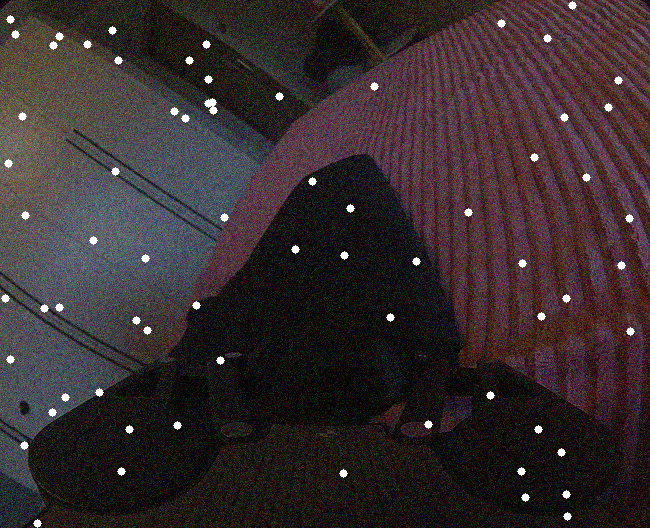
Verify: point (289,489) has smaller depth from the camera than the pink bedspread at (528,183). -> Yes.
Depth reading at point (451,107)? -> 9.8 inches.
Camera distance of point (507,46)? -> 8.7 inches.
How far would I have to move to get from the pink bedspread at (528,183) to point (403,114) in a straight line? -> 8.5 inches.
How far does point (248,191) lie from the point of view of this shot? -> 29.6 inches.
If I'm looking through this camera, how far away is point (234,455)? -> 1.9 inches.
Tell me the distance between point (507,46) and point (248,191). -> 26.2 inches.
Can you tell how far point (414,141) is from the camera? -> 10.5 inches.
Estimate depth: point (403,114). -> 12.5 inches.
